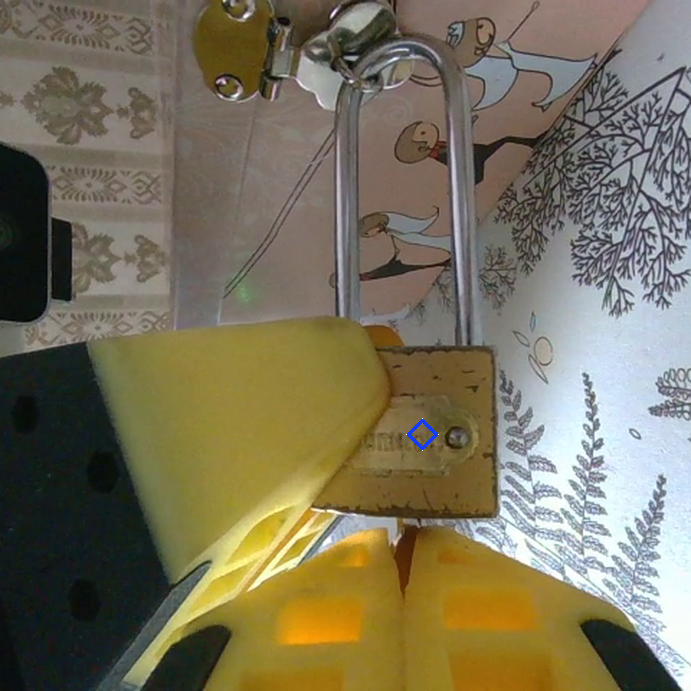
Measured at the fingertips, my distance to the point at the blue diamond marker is 2.6 centimetres.
